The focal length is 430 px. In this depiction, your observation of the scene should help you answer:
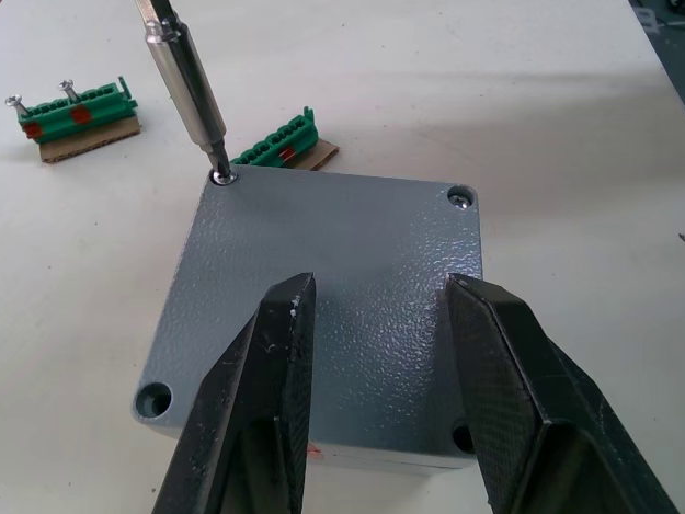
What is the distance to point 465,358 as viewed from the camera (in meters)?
0.088

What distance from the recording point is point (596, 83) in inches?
8.45

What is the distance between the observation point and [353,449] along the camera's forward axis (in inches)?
3.49

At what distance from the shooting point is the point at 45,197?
6.87 inches

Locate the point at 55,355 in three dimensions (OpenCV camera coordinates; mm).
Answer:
(-94, 32, 139)

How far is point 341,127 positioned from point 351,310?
11.9 cm

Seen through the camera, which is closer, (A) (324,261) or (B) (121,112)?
(A) (324,261)

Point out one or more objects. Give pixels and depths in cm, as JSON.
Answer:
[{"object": "lid", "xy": [329, 276], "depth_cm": 10.6}]

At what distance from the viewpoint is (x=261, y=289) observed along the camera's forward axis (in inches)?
4.11

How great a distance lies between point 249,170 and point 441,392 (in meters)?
0.079

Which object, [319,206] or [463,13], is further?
[463,13]

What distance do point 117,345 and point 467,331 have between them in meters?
0.114

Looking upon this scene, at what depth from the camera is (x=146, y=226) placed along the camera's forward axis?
0.168m

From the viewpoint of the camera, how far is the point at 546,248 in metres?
0.163

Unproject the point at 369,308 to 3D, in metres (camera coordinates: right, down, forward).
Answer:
(0.006, 0.012, 0.102)

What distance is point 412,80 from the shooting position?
0.698 feet

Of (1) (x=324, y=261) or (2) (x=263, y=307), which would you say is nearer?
(2) (x=263, y=307)

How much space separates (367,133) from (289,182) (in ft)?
0.285
